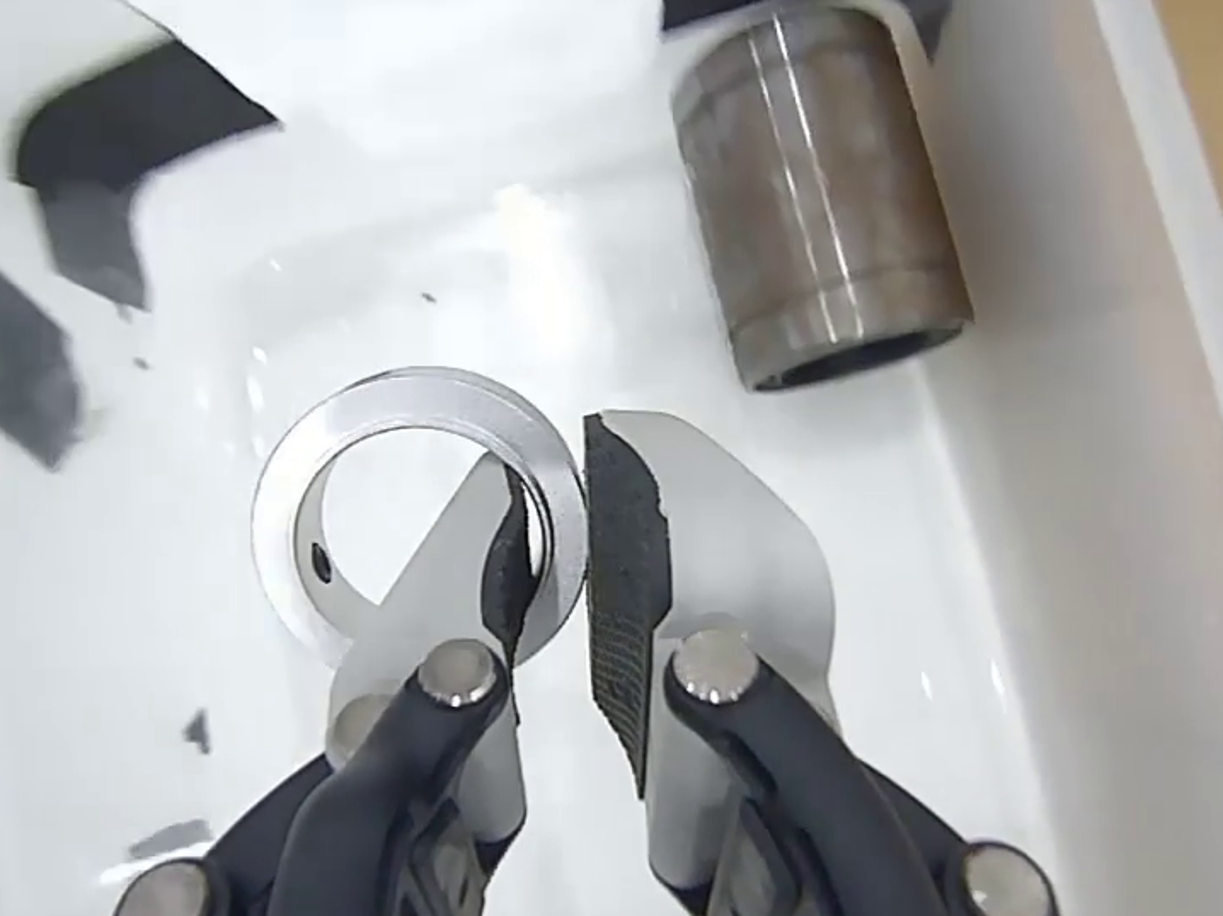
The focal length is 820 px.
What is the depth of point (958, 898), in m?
0.069
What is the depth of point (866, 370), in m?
0.202
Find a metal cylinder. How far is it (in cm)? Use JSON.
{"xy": [835, 268], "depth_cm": 15.7}
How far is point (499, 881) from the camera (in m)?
0.202
